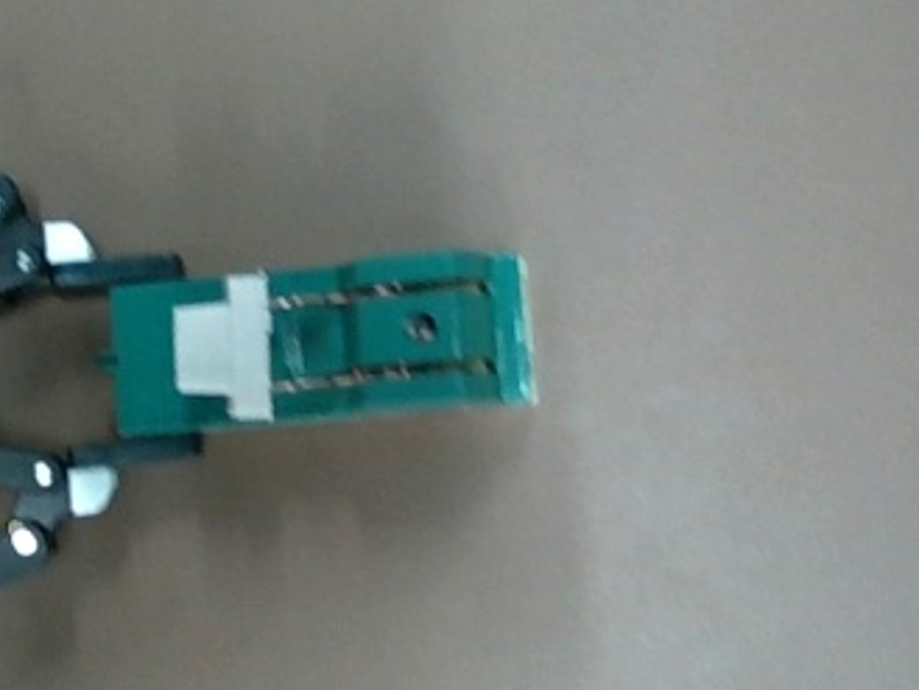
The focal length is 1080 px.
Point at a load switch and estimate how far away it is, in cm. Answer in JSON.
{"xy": [386, 342], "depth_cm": 28.8}
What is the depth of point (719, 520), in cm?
32.7
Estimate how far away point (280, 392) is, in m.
0.297
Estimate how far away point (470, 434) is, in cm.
33.1
